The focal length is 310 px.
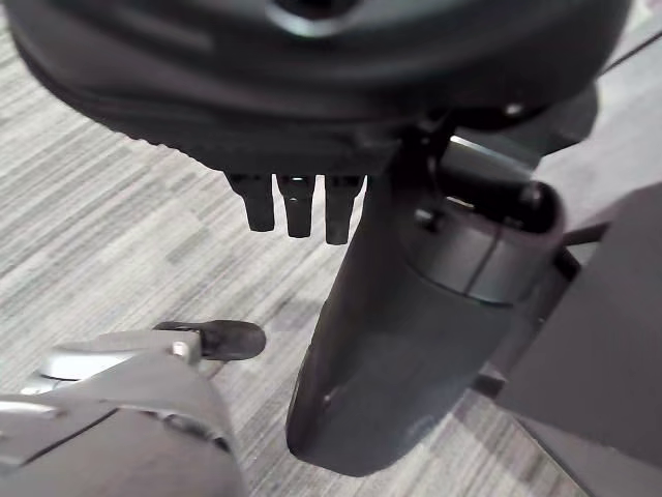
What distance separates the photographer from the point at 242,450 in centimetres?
54.5

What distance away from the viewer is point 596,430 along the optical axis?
0.311m

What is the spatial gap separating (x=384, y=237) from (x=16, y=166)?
2.521ft

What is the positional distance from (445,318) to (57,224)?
2.301ft

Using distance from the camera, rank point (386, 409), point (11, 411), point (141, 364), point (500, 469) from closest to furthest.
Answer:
point (386, 409) < point (11, 411) < point (141, 364) < point (500, 469)

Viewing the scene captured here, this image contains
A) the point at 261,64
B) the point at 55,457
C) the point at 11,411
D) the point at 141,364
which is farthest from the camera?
the point at 141,364

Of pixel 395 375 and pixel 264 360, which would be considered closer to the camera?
pixel 395 375

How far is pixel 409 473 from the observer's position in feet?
1.983

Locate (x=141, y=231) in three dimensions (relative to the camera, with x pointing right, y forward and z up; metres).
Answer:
(-0.353, 0.573, 0.056)

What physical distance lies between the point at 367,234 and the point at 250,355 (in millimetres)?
545

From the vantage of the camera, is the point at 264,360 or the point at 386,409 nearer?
the point at 386,409

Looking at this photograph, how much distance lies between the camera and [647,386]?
293mm

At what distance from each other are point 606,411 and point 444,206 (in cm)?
39.5

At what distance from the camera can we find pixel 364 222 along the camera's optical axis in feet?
0.268

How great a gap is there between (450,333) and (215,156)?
0.068 metres

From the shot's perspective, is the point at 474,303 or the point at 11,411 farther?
the point at 11,411

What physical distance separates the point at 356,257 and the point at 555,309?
519 millimetres

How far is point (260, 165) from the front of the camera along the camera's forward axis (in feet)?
0.235

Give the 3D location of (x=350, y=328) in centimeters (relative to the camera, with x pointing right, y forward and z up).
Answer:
(0.5, 8.6, -1.9)

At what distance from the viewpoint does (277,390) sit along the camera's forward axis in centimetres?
57.7

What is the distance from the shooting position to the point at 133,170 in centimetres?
59.0

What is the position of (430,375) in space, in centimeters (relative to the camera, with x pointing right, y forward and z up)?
(2.6, 8.1, -3.0)

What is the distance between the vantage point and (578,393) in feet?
1.141
